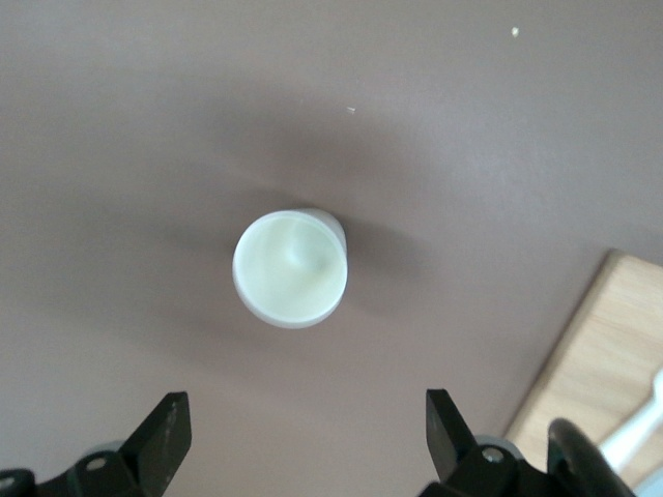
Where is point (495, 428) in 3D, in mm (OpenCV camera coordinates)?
(145, 160, 357)

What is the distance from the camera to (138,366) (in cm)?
39.6

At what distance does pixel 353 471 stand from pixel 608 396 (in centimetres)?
23.5

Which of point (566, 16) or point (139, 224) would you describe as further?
point (139, 224)

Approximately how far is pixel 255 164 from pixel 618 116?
27.5cm

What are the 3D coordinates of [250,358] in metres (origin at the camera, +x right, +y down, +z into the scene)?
(-0.079, 0.102, 0.376)

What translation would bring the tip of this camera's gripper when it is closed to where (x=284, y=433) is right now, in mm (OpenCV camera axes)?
(-38, 120, 227)

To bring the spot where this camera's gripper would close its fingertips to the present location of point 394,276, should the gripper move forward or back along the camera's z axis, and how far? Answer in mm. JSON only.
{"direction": "forward", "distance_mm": 174}

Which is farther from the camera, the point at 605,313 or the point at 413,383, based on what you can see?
the point at 413,383

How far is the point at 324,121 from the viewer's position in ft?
1.037

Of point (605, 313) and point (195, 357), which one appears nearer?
point (605, 313)

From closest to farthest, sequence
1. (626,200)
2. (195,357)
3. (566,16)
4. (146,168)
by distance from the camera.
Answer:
(566,16) < (626,200) < (146,168) < (195,357)

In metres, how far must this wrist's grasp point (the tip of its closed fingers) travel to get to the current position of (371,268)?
0.185

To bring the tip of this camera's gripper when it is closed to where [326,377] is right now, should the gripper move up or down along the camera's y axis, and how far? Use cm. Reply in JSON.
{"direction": "down", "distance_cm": 5.8}

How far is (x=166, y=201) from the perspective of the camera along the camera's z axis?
1.151 feet

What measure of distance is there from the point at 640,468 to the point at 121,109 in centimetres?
53.0

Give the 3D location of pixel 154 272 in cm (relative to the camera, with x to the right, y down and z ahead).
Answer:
(-16.6, 2.1, 36.9)

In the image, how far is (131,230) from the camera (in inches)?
14.26

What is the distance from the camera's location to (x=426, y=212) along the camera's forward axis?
0.321 m

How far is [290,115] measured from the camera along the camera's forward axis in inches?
12.54

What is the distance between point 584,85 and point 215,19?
0.917 ft

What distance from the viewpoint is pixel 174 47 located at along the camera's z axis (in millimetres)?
319

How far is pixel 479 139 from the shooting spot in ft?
0.994

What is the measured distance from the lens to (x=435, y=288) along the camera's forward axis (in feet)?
1.098

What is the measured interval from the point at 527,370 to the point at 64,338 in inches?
17.39

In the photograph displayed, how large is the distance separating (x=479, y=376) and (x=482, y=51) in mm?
262

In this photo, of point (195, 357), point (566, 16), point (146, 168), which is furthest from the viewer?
point (195, 357)
